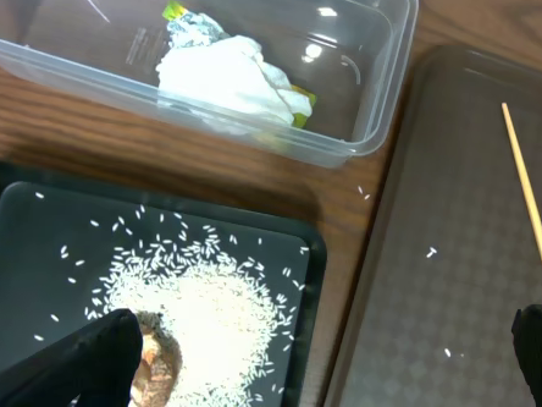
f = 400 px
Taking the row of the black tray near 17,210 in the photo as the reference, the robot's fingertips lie below it.
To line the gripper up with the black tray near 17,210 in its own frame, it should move 24.6 centimetres left and 8.1 centimetres down.
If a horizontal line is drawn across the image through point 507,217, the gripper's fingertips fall below it.
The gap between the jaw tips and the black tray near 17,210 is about 32.7 centimetres.
